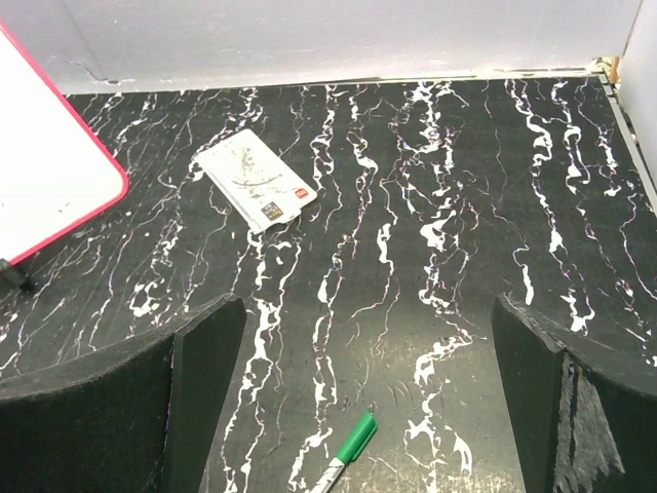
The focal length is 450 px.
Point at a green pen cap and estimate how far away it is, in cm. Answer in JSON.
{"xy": [356, 442], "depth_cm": 34.3}
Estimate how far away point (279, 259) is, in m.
0.467
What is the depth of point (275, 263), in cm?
46.5
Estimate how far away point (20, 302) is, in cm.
45.6
